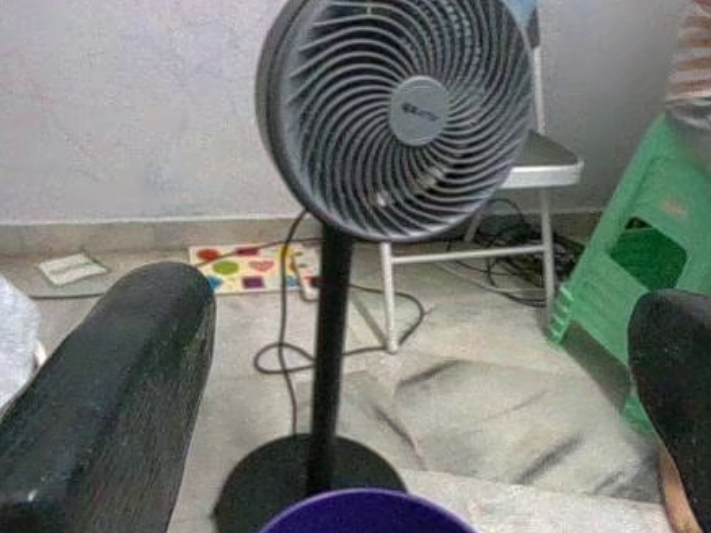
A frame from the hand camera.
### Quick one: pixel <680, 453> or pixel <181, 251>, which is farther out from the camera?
pixel <181, 251>

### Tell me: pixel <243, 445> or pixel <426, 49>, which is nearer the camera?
pixel <426, 49>

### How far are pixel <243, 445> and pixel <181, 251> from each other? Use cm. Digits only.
57.8

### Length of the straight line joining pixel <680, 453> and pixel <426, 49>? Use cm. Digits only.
52.7

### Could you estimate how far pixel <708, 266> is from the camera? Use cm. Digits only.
107.5

